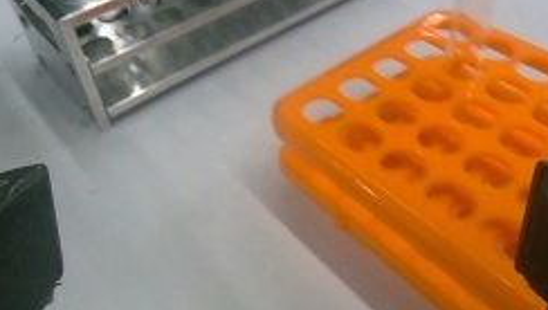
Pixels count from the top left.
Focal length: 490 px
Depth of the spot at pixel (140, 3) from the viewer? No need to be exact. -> Roughly 0.29 m
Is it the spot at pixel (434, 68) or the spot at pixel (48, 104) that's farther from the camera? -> The spot at pixel (48, 104)
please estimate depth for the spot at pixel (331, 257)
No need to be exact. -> Roughly 0.22 m
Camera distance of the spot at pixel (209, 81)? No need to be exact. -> Roughly 0.31 m
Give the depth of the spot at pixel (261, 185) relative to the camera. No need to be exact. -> Roughly 0.25 m
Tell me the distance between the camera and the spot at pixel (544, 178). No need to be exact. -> Roughly 0.08 m
